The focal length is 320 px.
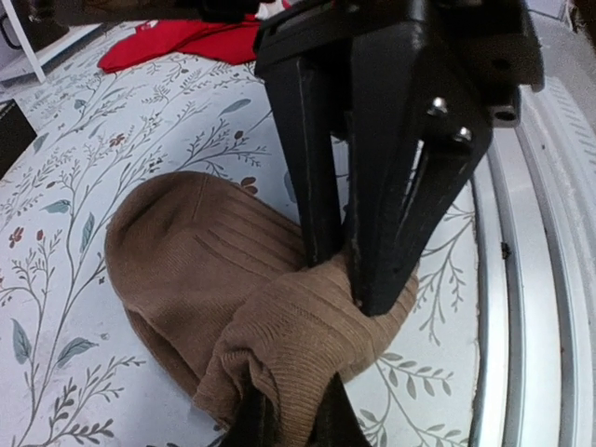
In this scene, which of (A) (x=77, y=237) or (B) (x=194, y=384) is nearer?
(B) (x=194, y=384)

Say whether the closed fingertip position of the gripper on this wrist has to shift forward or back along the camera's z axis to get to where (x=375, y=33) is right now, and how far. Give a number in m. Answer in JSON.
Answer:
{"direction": "back", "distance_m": 0.027}

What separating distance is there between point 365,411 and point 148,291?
0.10m

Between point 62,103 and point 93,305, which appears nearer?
point 93,305

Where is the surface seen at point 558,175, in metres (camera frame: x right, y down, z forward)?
(0.164, -0.027, 0.150)

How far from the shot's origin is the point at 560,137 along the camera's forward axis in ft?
0.56

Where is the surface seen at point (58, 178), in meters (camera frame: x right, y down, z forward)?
(-0.178, -0.031, 0.192)

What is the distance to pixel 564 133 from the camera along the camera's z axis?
172mm

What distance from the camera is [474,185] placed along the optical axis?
153 mm

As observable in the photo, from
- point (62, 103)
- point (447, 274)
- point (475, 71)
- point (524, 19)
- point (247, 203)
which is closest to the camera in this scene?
point (524, 19)

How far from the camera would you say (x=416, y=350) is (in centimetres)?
10.7

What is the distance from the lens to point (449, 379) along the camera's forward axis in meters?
0.10

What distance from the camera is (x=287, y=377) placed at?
0.238ft

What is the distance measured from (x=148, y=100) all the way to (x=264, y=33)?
0.17 meters

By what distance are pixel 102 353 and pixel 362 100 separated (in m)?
0.14

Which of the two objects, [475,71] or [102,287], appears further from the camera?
[102,287]

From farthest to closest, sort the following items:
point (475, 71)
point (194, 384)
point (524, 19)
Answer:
1. point (194, 384)
2. point (475, 71)
3. point (524, 19)

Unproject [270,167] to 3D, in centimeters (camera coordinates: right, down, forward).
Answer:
(-1.3, -2.8, 17.2)

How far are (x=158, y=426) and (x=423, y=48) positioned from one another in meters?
0.15

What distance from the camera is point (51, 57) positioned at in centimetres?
34.8

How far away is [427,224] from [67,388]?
0.16 meters

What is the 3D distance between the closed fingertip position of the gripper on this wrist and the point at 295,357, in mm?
25

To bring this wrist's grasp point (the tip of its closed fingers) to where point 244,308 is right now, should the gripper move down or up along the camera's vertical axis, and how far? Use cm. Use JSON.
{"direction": "up", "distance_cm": 2.5}

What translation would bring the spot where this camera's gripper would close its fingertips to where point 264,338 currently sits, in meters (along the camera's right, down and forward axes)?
(-0.008, -0.020, -0.013)

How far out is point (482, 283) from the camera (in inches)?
4.73

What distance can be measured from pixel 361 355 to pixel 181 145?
0.546 feet

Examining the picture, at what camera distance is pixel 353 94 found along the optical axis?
0.07m
